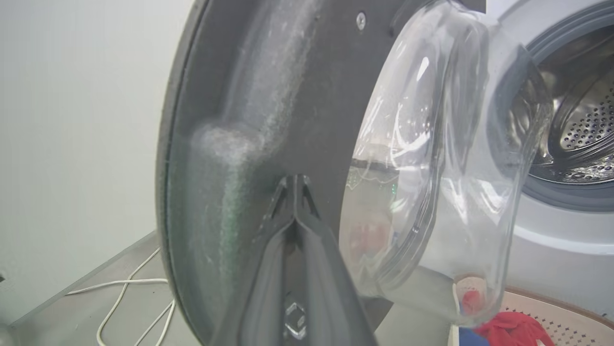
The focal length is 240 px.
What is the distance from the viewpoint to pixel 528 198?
0.437 metres

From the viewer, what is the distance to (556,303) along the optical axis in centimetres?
41.7

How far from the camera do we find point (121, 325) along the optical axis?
1.982 ft

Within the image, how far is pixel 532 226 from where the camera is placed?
0.449m

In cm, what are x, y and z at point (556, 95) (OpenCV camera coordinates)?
(41.4, -11.6, 36.4)

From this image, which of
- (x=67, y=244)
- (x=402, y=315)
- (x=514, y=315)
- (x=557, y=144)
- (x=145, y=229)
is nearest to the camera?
(x=557, y=144)

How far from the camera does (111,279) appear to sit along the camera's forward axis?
74.7 centimetres

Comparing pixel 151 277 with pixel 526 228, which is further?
pixel 151 277

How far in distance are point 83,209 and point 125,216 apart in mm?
126

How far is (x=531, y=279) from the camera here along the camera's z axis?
477 millimetres

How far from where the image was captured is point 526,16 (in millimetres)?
339

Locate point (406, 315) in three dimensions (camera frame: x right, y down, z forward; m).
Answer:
(0.249, 0.366, 0.566)

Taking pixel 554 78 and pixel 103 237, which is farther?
pixel 103 237

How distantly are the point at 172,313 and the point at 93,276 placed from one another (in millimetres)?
384

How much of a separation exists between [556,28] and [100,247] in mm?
1249

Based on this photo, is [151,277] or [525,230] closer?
[525,230]

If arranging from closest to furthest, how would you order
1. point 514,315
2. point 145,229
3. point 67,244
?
point 514,315 < point 67,244 < point 145,229

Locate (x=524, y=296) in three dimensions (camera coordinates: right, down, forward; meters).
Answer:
(0.438, 0.259, 0.443)

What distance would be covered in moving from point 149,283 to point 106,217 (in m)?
0.257

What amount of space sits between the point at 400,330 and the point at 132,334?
26.61 inches

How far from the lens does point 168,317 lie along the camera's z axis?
2.025 ft

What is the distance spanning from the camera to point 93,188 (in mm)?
688

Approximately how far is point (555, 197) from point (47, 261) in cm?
123.8
